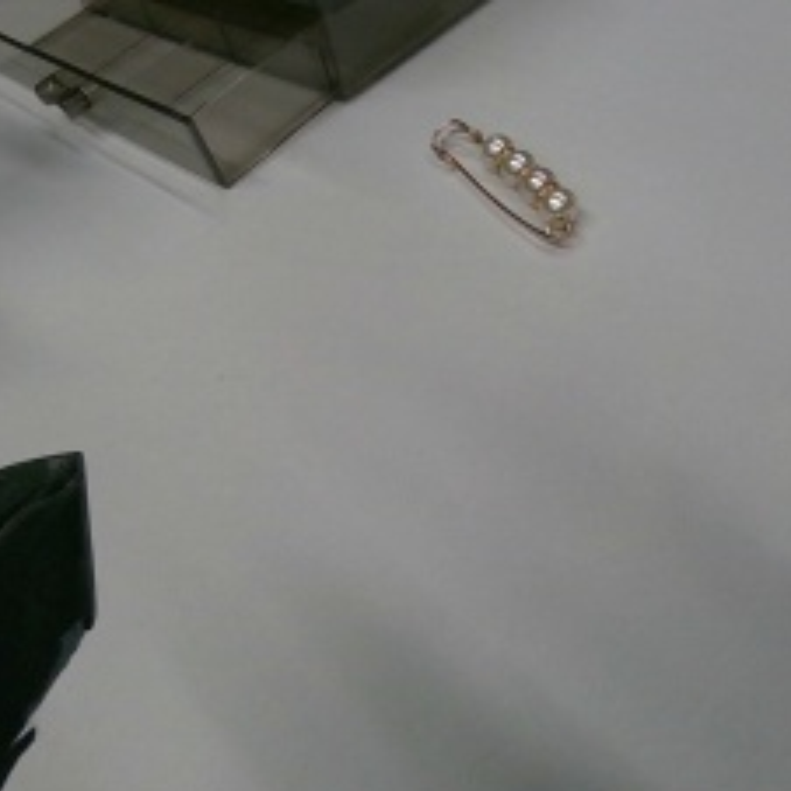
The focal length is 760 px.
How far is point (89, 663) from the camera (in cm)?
18.1
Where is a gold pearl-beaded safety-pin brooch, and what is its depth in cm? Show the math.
Position in the image: (516, 166)
Edge pixels: (490, 201), (528, 155)
Size in the image = √((528 - 490)² + (201 - 155)²) = 60 px
Real size ≈ 1.8 cm
Distance = focal length × real size / size in the image = 760 × 1.8 / 60 = 22.8 cm
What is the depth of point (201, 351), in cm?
23.9
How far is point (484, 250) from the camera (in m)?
0.234
